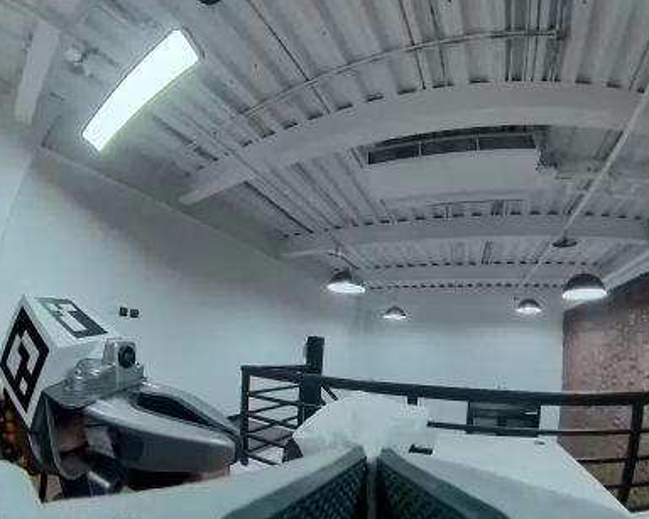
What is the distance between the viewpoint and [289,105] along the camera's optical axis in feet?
6.709

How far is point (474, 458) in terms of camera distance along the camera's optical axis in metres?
0.689

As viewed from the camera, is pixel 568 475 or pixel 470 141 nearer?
pixel 568 475

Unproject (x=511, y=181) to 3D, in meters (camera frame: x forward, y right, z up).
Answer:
(1.889, 1.569, 0.762)

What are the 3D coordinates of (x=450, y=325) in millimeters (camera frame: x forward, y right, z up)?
(5675, 3118, -1560)

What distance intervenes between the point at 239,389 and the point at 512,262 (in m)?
5.348

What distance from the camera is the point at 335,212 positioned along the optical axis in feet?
11.829

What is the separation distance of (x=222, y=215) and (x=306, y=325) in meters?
2.610

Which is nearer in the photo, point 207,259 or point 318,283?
point 207,259

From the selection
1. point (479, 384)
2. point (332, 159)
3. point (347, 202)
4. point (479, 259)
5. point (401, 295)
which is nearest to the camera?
point (332, 159)

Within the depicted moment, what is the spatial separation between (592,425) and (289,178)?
6388 mm

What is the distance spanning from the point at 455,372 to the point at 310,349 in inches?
171.51

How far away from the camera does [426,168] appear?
6.682ft

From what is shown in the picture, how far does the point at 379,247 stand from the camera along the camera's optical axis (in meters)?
4.540

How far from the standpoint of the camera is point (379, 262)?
5.280 m

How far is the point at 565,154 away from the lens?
1.722 m

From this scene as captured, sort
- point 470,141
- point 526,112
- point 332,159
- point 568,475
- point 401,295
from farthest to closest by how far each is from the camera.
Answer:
point 401,295
point 332,159
point 470,141
point 526,112
point 568,475

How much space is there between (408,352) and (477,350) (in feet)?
5.804

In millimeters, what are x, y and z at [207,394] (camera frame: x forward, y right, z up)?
(3049, -1655, -1722)

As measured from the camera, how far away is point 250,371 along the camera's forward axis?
2.003 metres

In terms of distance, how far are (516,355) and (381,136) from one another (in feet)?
19.405

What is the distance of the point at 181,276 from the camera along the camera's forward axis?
3.045m

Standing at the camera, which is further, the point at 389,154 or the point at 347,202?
the point at 347,202
